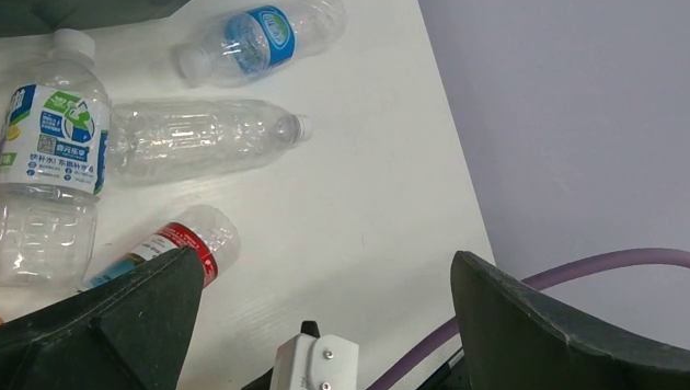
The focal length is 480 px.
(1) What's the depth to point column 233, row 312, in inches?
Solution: 18.1 in, roughly.
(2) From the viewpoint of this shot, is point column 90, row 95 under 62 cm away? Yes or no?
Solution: Yes
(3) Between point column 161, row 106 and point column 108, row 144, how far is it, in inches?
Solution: Estimated: 2.1 in.
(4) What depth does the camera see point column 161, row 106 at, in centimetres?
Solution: Its depth is about 39.7 cm.
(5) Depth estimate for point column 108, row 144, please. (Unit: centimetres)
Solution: About 37.3 cm.
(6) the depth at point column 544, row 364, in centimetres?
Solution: About 7.8 cm.
